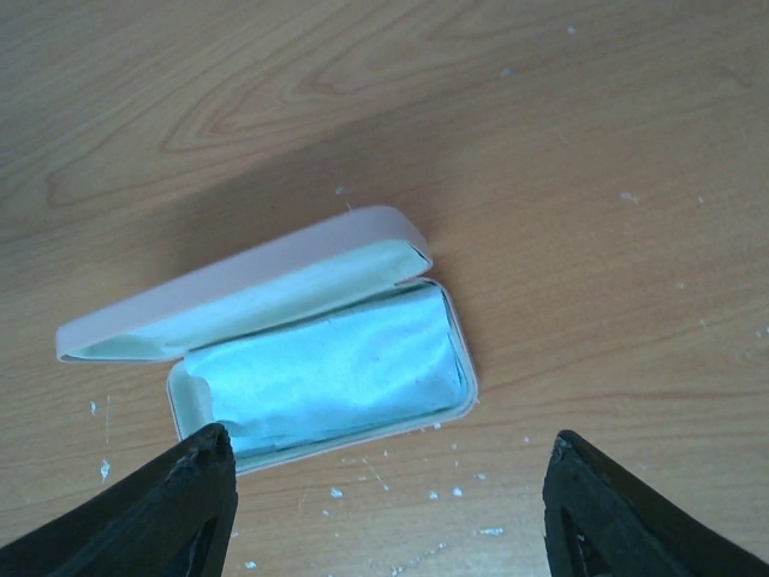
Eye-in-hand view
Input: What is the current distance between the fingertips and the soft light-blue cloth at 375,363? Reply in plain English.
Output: The distance separating the soft light-blue cloth at 375,363 from the fingertips is 0.136 metres.
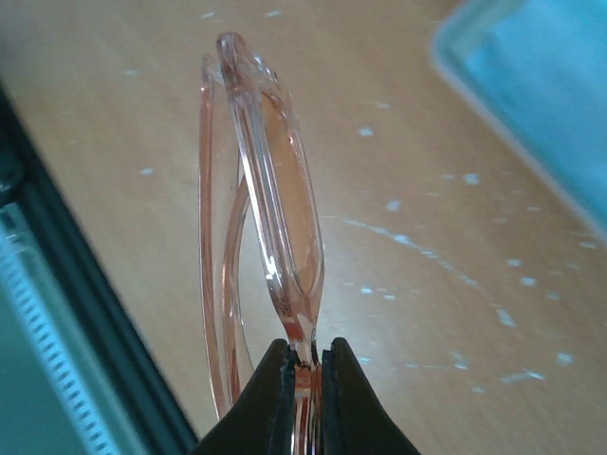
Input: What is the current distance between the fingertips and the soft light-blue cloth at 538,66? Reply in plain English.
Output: The distance separating the soft light-blue cloth at 538,66 from the fingertips is 0.187 metres.
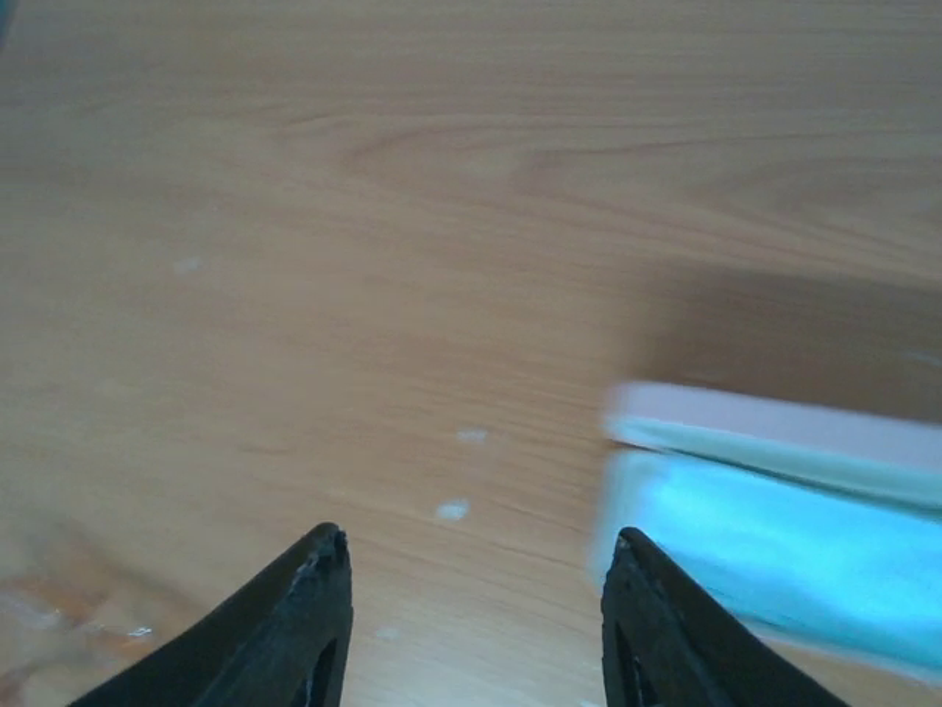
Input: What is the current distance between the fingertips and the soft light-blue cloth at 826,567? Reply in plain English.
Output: The distance separating the soft light-blue cloth at 826,567 from the fingertips is 0.213 metres.
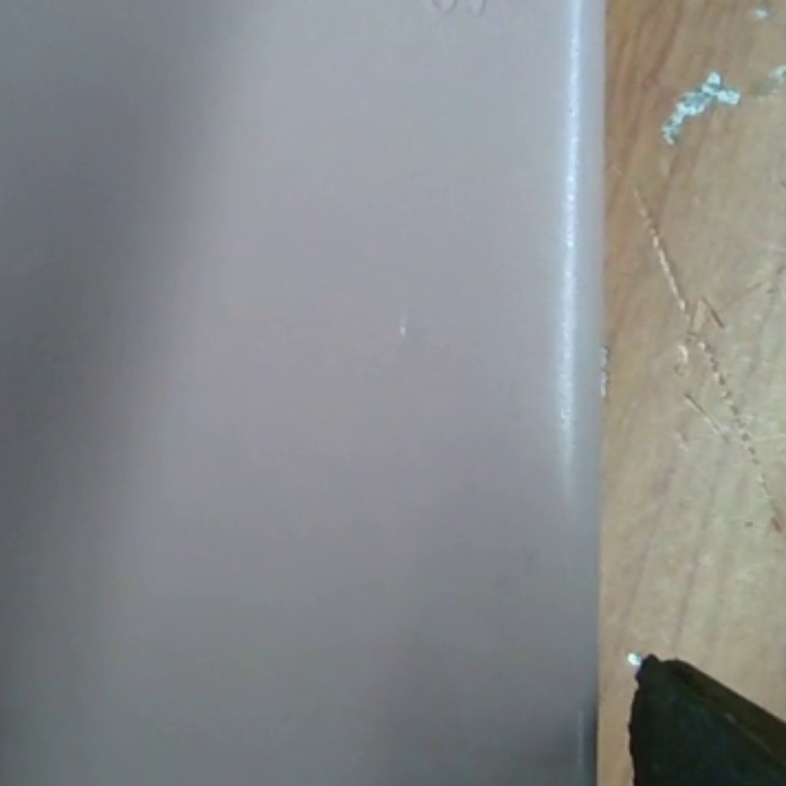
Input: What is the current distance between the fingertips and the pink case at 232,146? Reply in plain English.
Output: The distance separating the pink case at 232,146 from the fingertips is 0.061 metres.
